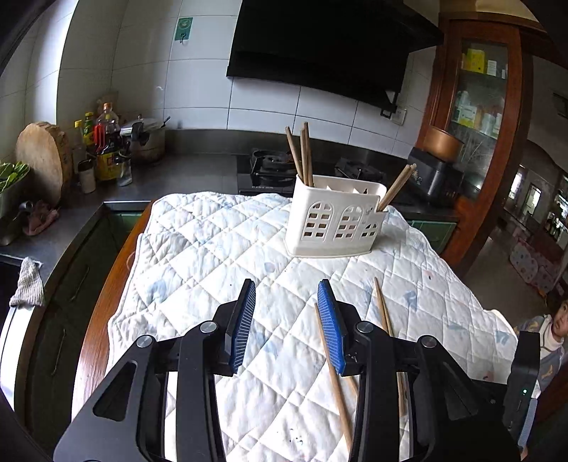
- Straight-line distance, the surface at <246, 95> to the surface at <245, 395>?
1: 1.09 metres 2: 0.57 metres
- 1
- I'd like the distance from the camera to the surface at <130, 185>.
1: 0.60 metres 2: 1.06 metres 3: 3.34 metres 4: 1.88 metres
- 1
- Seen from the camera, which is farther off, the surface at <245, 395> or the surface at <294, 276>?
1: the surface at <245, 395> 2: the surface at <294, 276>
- 2
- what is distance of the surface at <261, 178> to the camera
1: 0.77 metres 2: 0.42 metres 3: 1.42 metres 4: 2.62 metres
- 1
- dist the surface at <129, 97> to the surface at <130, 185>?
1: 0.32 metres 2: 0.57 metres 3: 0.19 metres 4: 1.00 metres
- 2
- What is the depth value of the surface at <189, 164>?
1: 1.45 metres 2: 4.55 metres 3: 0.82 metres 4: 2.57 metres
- 3
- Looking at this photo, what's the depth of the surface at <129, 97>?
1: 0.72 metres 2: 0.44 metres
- 1
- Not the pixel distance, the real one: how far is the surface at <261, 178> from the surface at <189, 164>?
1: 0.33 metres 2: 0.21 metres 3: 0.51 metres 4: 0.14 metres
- 1
